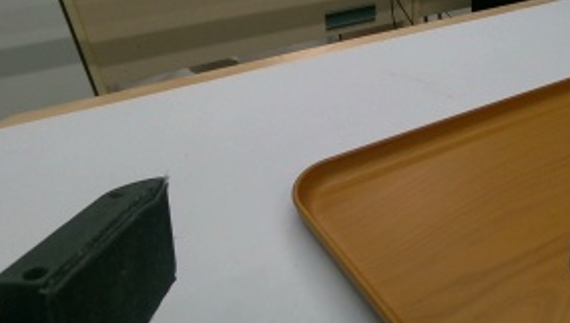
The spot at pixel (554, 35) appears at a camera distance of 43.8 cm.
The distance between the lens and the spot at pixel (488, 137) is 27.2 cm.
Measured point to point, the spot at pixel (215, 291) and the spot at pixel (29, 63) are 126.9 cm apart.
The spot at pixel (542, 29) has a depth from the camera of 46.1 cm.
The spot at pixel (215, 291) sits 19.4 cm from the camera.
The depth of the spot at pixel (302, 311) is 17.8 cm.
